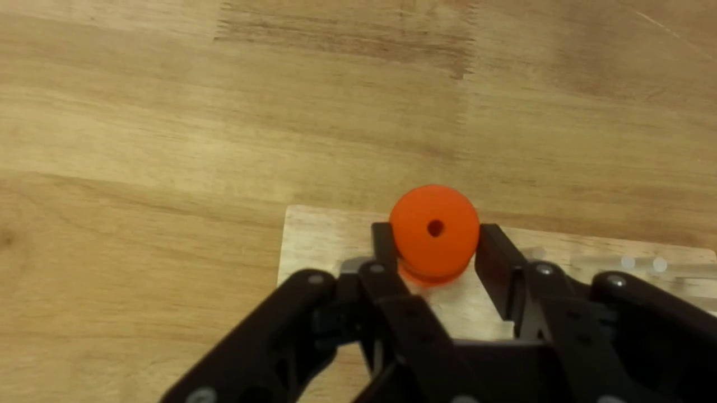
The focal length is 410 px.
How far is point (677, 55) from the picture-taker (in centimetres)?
23.5

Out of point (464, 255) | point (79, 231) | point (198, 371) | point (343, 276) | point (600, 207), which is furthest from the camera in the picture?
point (600, 207)

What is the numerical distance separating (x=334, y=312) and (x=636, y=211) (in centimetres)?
18.7

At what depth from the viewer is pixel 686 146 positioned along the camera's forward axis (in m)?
0.227

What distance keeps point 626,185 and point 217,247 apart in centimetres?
21.4

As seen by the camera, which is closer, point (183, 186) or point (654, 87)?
point (183, 186)

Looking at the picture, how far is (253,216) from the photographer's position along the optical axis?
19.8cm

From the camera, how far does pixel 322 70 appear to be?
8.36 inches

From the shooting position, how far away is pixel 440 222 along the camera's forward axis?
162 millimetres

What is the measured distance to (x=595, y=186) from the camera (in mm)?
218

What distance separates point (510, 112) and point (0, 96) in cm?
25.1

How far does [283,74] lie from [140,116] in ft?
0.235

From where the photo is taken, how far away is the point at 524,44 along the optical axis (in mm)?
226

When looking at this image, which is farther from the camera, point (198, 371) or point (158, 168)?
point (158, 168)

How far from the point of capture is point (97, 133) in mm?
196

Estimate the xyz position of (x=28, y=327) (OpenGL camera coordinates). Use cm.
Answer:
(-14.6, -5.4, -18.1)

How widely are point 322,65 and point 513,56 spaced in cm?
10.4

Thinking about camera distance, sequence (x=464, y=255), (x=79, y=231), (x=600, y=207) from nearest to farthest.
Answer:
(x=464, y=255)
(x=79, y=231)
(x=600, y=207)

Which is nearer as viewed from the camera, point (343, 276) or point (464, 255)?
point (343, 276)

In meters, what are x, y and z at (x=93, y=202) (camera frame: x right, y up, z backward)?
(-0.124, 0.000, -0.191)

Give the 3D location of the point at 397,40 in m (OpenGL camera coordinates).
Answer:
(0.020, 0.087, -0.219)

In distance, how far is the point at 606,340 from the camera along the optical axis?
0.291 ft

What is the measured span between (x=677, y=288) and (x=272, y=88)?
23.0cm
